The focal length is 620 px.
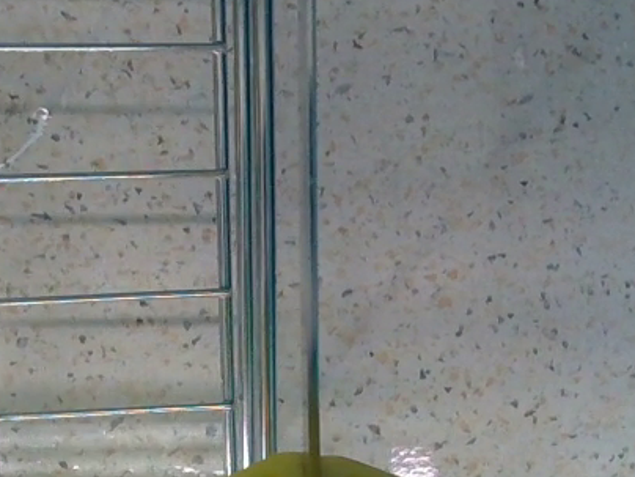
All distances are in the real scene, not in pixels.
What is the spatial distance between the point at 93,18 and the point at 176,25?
0.023 meters

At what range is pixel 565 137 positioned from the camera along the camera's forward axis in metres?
0.182

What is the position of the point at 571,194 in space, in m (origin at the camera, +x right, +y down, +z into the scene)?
(0.075, -0.013, 0.184)

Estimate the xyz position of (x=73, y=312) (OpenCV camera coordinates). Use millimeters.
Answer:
(-72, 22, 179)

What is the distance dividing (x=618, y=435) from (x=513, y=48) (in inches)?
4.89

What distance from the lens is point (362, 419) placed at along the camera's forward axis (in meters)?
0.188

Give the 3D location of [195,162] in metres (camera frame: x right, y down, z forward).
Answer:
(-0.035, -0.021, 0.177)

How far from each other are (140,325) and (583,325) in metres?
0.135

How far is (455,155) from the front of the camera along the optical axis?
7.12 inches

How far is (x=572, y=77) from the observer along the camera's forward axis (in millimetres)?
180

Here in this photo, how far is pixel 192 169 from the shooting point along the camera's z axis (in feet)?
0.581

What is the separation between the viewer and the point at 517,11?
0.582ft

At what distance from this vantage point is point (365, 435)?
0.619 feet

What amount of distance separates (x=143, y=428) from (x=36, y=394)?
0.033 metres

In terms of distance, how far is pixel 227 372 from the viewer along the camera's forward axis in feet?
0.603

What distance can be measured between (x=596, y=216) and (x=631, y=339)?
4.0 cm

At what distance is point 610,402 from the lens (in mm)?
192

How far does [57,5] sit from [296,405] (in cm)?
13.3
